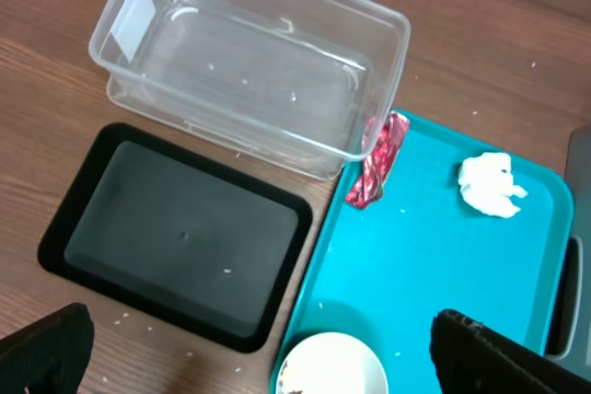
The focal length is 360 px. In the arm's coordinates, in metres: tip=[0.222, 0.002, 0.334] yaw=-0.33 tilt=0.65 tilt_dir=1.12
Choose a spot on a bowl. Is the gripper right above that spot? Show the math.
Bowl: at (332, 366)
Spot straight below the gripper: (234, 280)
Error right in the picture ≈ 0.114 m
Error up in the picture ≈ -0.095 m
Picture right, in the arm's axes = (cos(yaw), sin(yaw)) = (cos(-0.33), sin(-0.33)) = (0.946, -0.324)
Picture up, in the arm's axes = (-sin(yaw), cos(yaw)) = (0.324, 0.946)
Move = error right × picture right + error up × picture up = 0.114 × (0.946, -0.324) + (-0.095) × (0.324, 0.946) = (0.077, -0.127) m
Goal = tip + move = (0.222, 0.002) + (0.077, -0.127) = (0.299, -0.125) m
Length of the move = √(0.077² + (-0.127)²) = 0.149 m
Lined up (within 0.02 m)? 0.149 ≥ 0.02, so no
